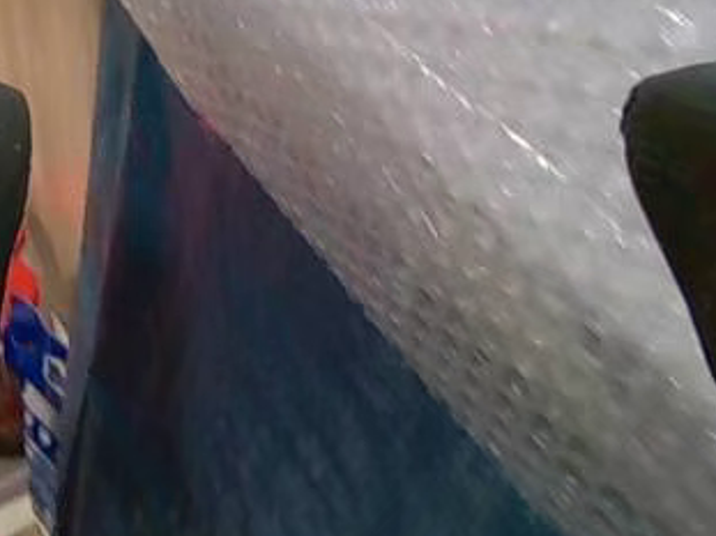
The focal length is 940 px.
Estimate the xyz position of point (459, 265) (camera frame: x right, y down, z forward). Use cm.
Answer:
(1.7, -0.1, 17.2)

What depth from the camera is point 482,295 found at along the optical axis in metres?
0.170

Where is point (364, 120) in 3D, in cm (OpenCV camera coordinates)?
(0.1, -2.9, 18.4)

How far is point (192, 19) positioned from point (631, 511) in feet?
0.522

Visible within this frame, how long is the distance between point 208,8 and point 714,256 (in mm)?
170

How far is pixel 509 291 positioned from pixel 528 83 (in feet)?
0.119

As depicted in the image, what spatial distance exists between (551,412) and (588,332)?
1.09 inches

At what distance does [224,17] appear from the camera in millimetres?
225

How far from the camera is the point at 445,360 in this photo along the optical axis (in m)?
0.200

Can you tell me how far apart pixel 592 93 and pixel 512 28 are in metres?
0.017

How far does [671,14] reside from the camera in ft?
0.390

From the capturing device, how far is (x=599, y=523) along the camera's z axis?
18.2cm

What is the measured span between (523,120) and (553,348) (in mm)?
38

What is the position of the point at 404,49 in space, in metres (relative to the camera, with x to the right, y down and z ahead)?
(0.008, -0.039, 0.165)

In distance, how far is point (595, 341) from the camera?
0.489ft

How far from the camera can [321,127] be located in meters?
0.204

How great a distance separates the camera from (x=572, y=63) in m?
0.133

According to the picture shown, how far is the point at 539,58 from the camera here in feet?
0.453
